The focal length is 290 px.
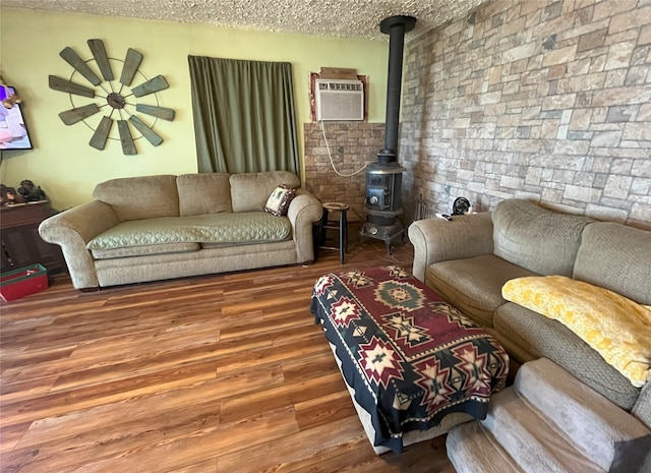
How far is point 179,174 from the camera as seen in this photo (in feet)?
10.8

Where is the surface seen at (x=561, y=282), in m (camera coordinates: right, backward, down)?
(1.19, -1.45, 0.23)

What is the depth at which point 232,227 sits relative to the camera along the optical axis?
8.73ft

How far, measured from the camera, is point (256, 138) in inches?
132

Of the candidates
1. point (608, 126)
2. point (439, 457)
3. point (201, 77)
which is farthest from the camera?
point (201, 77)

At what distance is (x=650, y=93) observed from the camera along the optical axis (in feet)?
5.06

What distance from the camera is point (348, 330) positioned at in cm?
137

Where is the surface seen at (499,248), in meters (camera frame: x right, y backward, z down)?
(1.25, -2.07, 0.09)

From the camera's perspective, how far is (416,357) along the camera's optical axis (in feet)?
3.79

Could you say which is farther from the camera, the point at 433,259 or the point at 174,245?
the point at 174,245

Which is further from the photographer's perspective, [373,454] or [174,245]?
[174,245]

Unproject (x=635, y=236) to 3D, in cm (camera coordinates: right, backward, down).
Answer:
(153, -143, 0)

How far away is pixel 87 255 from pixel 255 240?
1.35 m

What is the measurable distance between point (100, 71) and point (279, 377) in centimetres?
334

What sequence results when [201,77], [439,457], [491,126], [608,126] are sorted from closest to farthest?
1. [439,457]
2. [608,126]
3. [491,126]
4. [201,77]

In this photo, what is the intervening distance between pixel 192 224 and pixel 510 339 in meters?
2.57

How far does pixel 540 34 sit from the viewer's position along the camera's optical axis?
204cm

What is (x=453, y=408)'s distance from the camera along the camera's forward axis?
45.1 inches

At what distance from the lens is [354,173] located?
3785mm

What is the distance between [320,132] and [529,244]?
2.56 metres

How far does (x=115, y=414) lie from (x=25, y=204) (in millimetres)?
2345

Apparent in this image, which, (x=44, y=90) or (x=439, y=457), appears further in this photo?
(x=44, y=90)

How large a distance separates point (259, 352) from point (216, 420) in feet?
1.53
